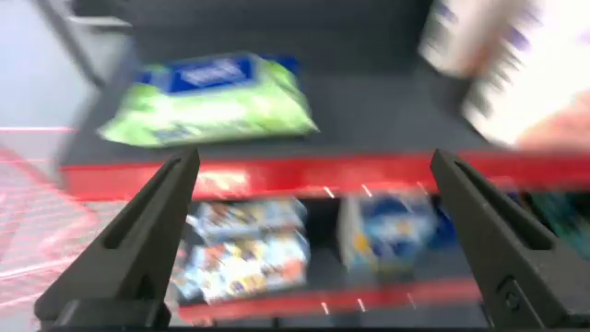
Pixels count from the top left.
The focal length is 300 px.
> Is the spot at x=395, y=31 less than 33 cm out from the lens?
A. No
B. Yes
A
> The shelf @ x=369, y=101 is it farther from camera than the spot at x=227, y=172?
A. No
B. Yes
B
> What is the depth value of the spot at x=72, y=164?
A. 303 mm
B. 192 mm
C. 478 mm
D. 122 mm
A
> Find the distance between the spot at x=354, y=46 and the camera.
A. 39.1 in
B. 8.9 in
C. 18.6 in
C
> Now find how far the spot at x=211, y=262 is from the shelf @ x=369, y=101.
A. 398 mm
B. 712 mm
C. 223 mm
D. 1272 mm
A
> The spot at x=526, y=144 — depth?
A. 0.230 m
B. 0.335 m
B
